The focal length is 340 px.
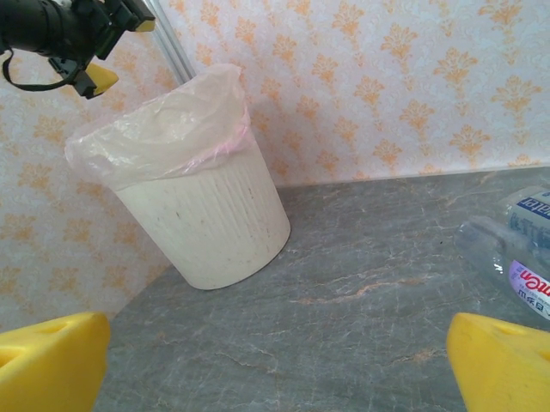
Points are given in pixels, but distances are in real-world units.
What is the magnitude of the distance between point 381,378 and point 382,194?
0.34 meters

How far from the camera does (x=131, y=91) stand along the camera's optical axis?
0.74 meters

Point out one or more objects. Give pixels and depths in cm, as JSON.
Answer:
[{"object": "bin", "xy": [216, 224], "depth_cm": 49.6}]

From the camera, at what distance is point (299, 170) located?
2.662 ft

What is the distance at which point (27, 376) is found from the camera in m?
0.06

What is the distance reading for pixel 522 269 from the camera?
0.932 ft

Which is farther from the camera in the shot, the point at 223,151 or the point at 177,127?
the point at 223,151

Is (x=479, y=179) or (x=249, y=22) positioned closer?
(x=479, y=179)

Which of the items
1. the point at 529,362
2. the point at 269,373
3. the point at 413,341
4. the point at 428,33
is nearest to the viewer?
the point at 529,362

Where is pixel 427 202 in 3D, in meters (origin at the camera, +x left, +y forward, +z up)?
(-0.230, 0.516, 0.002)

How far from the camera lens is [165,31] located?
776 millimetres

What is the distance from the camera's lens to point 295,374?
0.35 metres

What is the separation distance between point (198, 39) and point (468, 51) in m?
0.56

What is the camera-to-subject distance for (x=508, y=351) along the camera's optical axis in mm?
71

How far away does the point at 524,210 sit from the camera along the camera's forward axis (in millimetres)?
334

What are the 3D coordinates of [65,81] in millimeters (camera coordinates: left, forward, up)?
(283, 442, 161)

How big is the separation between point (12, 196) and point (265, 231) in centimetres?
45.0

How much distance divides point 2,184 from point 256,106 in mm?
508
